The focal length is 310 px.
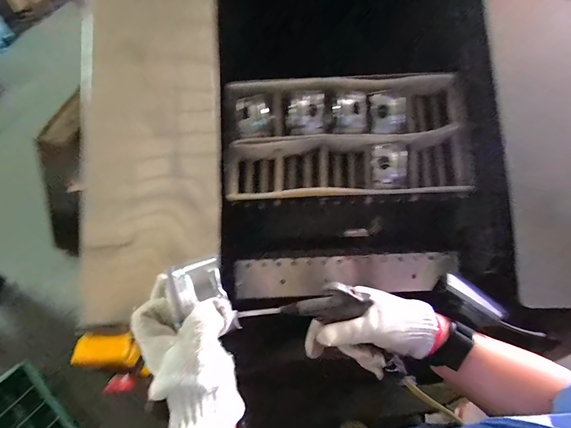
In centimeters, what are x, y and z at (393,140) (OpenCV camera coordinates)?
(19.5, -13.2, 55.4)

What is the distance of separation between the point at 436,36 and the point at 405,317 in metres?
0.581

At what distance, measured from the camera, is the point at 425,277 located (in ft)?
1.871

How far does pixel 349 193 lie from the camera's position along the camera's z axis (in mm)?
527

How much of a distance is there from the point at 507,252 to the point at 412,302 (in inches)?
11.85

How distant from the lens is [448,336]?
12.66 inches

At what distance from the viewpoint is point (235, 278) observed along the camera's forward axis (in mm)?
584

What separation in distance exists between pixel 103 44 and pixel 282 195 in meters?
0.367

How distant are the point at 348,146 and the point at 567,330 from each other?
0.484m

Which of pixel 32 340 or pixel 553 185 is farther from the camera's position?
pixel 32 340

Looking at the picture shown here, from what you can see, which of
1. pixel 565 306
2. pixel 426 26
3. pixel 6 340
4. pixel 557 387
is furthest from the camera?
pixel 6 340

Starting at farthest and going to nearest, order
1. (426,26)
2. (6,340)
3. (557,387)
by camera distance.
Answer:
(6,340) > (426,26) > (557,387)

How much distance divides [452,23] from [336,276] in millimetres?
502

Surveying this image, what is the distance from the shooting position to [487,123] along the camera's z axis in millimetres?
516

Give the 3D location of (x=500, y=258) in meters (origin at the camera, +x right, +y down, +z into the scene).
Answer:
(0.380, 0.079, 0.541)

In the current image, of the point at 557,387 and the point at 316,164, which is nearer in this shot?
the point at 557,387

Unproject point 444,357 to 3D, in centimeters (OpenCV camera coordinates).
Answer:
(17.1, 15.5, 33.1)

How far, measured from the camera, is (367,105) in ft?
1.741

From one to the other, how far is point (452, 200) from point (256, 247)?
44.9cm

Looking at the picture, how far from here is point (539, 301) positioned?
0.441 meters

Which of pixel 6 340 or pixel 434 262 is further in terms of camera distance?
pixel 6 340

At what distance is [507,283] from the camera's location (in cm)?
54.7

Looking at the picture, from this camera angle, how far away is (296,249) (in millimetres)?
766
